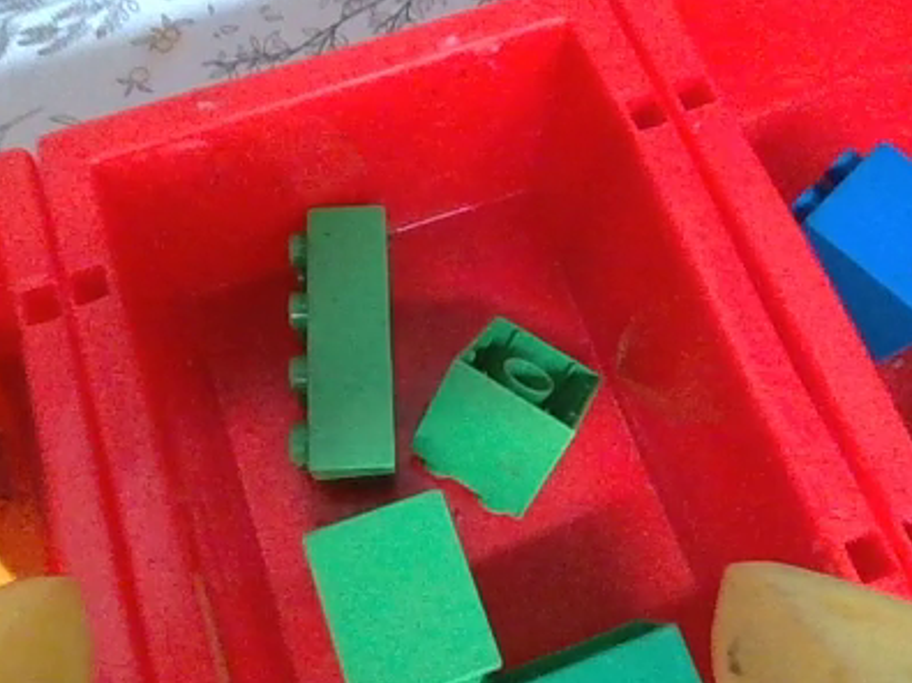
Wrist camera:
Between saying the blue block @ (908, 250) is on the photo's right and saying it is on the photo's left, which is the mistake, the first or the second?
(A) the second
(B) the first

(A) the second

Assuming the lens faces south, is the blue block @ (908, 250) east or west of the green lego @ (511, 400)?
(A) east
(B) west

(B) west

